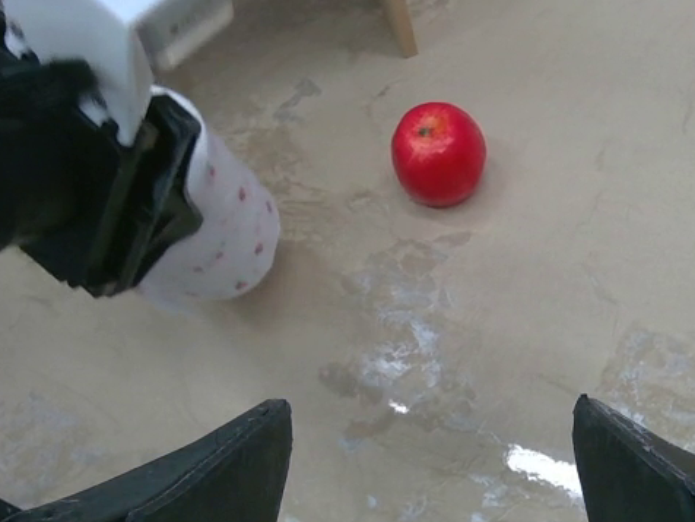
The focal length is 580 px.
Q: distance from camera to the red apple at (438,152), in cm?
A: 43.8 cm
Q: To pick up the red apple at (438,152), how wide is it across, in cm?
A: 7.6 cm
